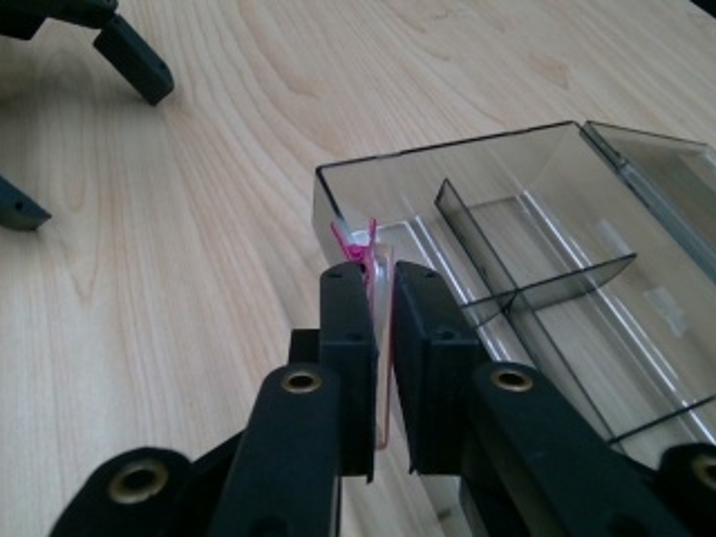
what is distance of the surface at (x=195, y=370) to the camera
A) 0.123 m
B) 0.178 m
B

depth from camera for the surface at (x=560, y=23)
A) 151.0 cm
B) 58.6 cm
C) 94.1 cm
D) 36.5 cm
D

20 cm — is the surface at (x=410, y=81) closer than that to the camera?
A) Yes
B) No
B

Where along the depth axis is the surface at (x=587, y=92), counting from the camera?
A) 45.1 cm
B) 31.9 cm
B

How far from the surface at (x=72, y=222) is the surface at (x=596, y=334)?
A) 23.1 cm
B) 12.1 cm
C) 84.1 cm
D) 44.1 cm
A

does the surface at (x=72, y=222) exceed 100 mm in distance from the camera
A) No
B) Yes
B

